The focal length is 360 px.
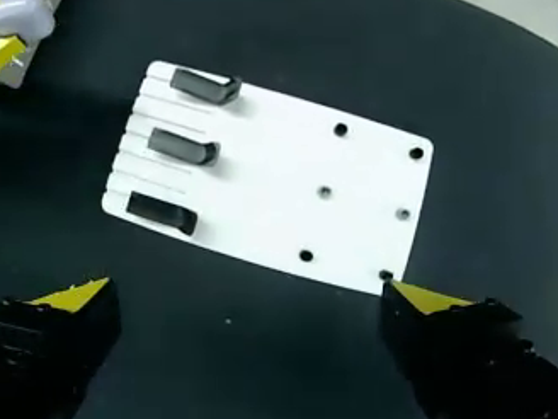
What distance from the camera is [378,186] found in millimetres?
334

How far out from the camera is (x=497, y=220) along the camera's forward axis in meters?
0.349

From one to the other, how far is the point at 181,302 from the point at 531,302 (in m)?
0.401

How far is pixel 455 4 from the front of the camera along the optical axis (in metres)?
0.353

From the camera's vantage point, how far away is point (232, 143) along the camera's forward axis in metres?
0.328

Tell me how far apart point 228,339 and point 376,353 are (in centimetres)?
14.9

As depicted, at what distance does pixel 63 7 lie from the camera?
0.330 meters

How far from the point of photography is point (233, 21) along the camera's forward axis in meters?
0.339

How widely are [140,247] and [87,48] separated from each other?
23.0cm

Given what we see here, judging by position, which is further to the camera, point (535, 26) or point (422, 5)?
point (535, 26)

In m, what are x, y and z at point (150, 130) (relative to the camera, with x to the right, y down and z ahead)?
(-0.124, -0.075, 0.324)

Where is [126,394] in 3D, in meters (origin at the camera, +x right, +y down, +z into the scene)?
(-0.157, 0.207, 0.328)

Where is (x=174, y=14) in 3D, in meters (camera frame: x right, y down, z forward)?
(-0.113, -0.210, 0.336)

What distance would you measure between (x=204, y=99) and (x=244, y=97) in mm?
38

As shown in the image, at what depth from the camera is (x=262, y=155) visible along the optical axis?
32.9 cm

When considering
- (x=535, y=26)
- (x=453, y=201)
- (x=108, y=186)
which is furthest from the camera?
(x=535, y=26)

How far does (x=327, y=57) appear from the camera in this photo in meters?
0.343

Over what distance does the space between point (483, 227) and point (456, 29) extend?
0.757 ft

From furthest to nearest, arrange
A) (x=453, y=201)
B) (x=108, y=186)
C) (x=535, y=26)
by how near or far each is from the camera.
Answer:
1. (x=535, y=26)
2. (x=453, y=201)
3. (x=108, y=186)

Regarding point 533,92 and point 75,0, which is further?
point 533,92

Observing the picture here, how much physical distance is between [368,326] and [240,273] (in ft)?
0.451

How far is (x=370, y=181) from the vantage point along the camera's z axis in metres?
0.334

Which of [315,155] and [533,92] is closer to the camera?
[315,155]
